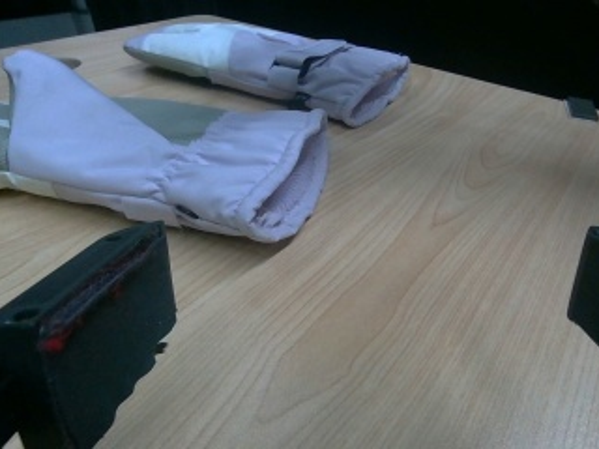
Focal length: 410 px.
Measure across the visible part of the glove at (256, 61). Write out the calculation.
True size ≈ 22.6 cm
Opposite edges: (144, 34), (395, 95)
Apparent size = √((395 − 144)² + (95 − 34)²) = 258 px
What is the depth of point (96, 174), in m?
0.189
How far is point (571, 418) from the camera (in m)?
0.132
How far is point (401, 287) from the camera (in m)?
0.175
